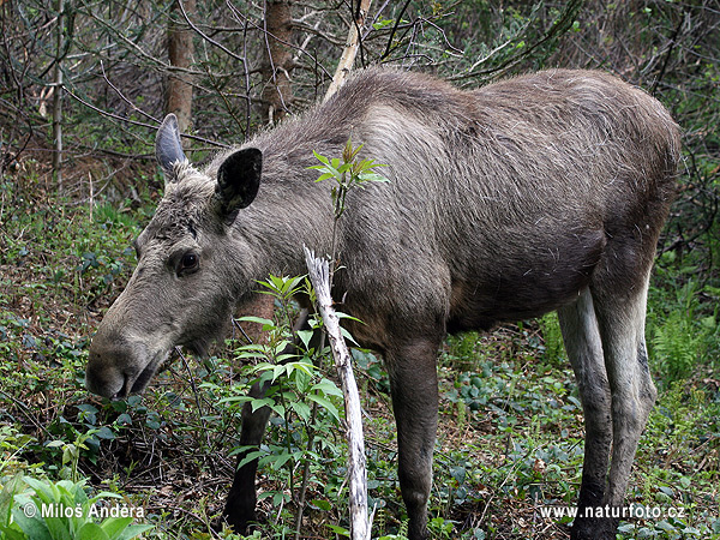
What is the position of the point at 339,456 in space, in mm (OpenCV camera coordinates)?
(-135, 1200, 4984)

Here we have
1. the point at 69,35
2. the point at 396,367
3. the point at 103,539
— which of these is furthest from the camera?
the point at 69,35

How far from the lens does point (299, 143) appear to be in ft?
15.5

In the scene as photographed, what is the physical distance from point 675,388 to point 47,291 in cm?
561

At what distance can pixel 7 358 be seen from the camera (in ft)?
17.4

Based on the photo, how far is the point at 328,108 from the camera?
4910 millimetres

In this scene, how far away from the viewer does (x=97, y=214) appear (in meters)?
8.05

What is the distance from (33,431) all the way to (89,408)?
39cm

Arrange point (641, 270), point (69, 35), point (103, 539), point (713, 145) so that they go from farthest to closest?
point (713, 145) → point (69, 35) → point (641, 270) → point (103, 539)

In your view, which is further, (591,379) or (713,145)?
(713,145)

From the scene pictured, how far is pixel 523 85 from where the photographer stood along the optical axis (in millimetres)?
5469

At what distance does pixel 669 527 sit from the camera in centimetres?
491

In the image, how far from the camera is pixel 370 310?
4.49 metres

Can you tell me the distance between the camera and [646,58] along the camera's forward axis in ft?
35.8

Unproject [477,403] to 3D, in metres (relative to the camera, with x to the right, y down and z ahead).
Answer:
(1.05, 1.20, 6.95)

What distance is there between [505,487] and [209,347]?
7.67 ft

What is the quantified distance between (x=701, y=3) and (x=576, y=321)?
28.5 feet

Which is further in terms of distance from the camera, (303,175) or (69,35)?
(69,35)

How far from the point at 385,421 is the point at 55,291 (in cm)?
298

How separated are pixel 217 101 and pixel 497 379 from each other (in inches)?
175

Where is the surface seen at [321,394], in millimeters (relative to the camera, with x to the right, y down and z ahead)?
(-194, 618, 3855)

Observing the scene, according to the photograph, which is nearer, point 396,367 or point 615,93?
point 396,367

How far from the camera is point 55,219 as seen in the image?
24.5 feet
